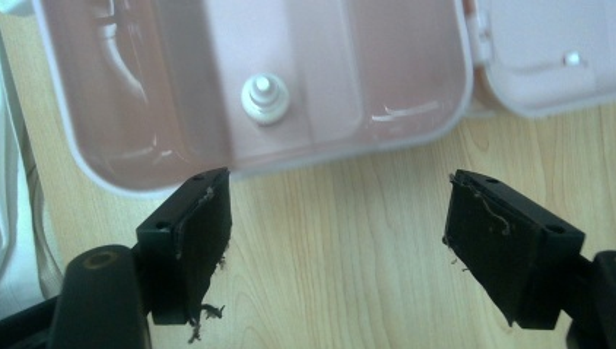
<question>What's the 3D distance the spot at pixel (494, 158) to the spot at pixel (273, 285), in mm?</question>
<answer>About 215 mm, straight-line.</answer>
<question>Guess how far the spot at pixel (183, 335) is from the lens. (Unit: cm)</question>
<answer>Its depth is about 25.1 cm.</answer>
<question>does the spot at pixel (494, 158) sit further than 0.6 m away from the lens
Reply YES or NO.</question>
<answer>NO.</answer>
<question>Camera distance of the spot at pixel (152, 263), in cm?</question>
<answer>I'd estimate 6.7 cm.</answer>
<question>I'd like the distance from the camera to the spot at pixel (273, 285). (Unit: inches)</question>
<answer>Around 10.1 in.</answer>
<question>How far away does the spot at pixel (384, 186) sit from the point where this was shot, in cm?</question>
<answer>It's roughly 26.2 cm from the lens.</answer>
